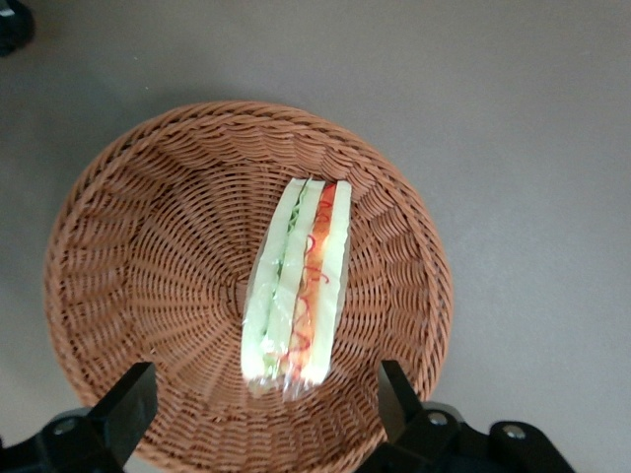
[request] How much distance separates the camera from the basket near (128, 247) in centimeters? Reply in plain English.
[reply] Estimated at 30.9 cm.
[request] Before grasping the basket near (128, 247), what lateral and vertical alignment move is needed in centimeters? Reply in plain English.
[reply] I'd say 14.1 cm to the left and 2.3 cm up.
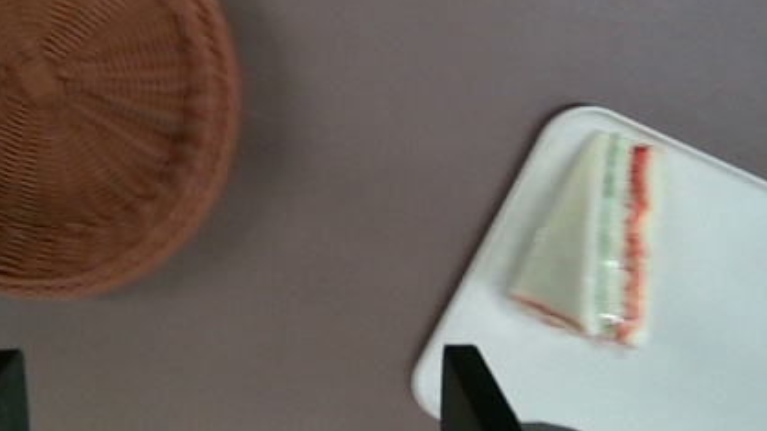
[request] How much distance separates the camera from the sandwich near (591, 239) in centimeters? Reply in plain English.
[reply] Estimated at 50.7 cm.
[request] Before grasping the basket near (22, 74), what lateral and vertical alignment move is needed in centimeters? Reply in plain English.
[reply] I'd say 19.9 cm to the left and 2.7 cm up.
